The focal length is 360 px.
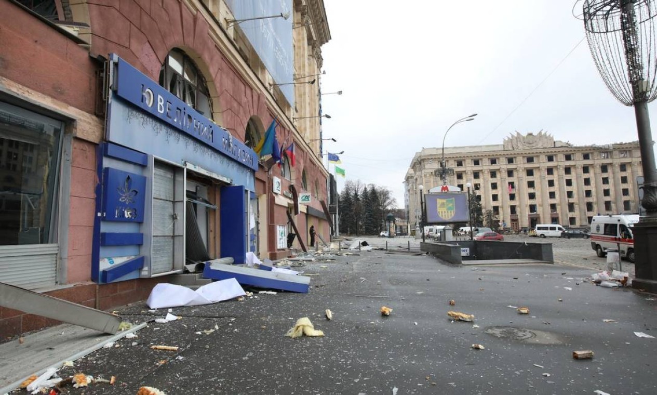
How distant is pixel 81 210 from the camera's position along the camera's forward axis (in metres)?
5.23

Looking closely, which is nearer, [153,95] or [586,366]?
[586,366]

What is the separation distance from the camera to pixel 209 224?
34.1 feet

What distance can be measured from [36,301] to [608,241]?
2309cm

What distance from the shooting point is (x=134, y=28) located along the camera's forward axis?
6598 mm

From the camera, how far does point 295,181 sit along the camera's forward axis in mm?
22922

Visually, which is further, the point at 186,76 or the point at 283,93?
the point at 283,93

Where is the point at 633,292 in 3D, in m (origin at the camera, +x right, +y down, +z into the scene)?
(6.50, 2.03, 7.57)

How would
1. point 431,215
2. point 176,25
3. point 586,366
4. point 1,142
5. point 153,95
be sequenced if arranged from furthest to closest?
point 431,215 > point 176,25 > point 153,95 > point 1,142 > point 586,366

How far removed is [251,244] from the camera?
12602mm

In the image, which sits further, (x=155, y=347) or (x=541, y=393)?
(x=155, y=347)

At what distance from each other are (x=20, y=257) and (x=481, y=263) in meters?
14.6

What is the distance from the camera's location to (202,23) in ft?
32.0

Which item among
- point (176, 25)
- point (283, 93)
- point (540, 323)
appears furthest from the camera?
point (283, 93)

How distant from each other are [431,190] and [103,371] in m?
27.0

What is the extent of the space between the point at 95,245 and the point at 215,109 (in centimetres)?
650

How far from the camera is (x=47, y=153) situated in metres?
4.92

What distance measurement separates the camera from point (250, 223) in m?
12.2

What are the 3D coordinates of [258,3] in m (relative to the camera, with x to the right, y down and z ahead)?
(-2.90, -8.03, 14.70)

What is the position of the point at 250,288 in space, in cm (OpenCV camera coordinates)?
(-167, 195, 762)

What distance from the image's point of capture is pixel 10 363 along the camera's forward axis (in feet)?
10.9

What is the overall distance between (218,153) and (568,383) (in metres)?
9.30

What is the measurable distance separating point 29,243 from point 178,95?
5.77 metres
